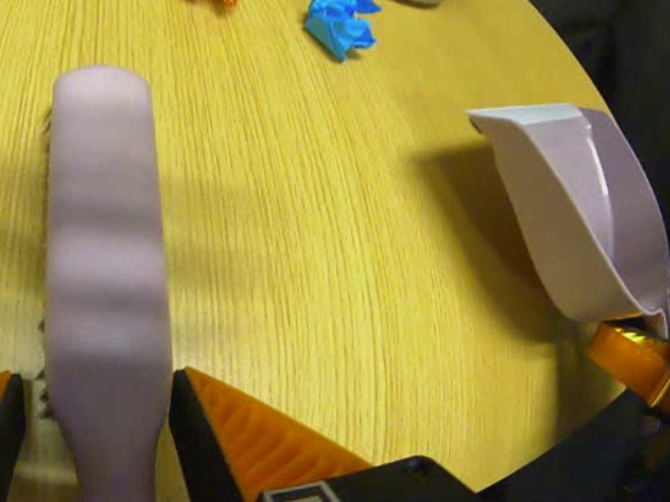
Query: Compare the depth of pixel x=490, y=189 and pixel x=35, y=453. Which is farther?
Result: pixel x=490, y=189
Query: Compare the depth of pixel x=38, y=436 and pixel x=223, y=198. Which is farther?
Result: pixel x=223, y=198
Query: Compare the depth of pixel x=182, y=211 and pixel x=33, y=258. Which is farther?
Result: pixel x=182, y=211
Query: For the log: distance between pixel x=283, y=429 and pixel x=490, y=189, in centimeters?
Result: 23.9 cm
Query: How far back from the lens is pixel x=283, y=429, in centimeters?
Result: 11.7 cm
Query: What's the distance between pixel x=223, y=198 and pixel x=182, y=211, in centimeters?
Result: 2.0 cm
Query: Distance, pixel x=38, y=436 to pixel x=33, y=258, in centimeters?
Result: 7.6 cm
